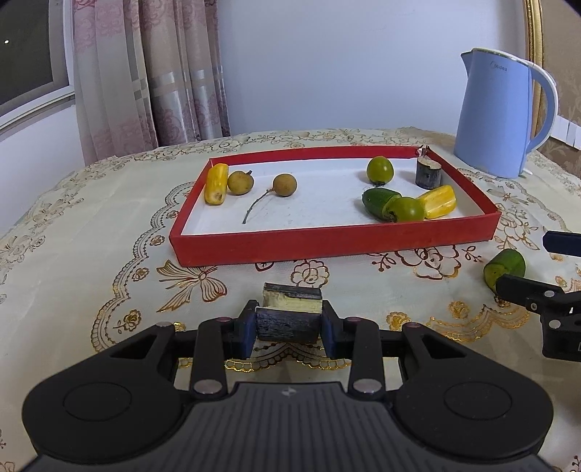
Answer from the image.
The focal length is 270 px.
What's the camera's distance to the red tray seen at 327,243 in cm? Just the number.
21.6
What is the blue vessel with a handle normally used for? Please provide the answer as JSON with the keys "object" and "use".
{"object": "blue pitcher", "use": "holding and pouring liquids"}
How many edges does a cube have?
Twelve edges
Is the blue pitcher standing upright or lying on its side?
Upright
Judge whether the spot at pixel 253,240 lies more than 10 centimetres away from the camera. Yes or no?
Yes.
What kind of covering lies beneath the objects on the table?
A patterned, light-coloured tablecloth
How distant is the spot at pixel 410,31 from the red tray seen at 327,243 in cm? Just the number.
105.1
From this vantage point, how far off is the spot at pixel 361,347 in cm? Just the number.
8.0
